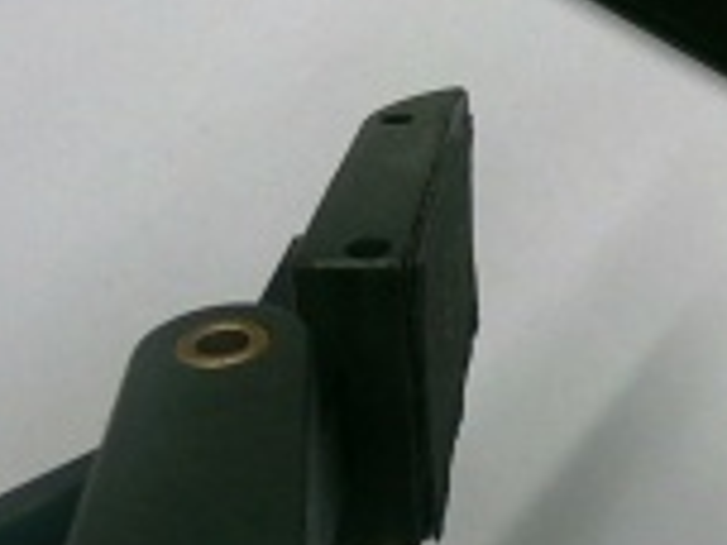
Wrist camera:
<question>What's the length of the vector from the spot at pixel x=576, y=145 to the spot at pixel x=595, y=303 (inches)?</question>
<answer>About 1.1 in</answer>
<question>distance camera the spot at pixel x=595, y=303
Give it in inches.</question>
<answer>About 5.8 in</answer>
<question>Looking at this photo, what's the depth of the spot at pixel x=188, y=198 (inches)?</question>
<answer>About 6.3 in</answer>
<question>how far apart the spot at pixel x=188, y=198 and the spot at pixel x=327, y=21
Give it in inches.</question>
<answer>About 1.5 in</answer>
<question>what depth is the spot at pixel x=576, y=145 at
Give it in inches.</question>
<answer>About 6.3 in</answer>
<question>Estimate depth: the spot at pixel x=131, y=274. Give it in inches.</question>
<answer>About 6.1 in</answer>
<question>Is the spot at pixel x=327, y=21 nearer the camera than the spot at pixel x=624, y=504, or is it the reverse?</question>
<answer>The spot at pixel x=624, y=504</answer>
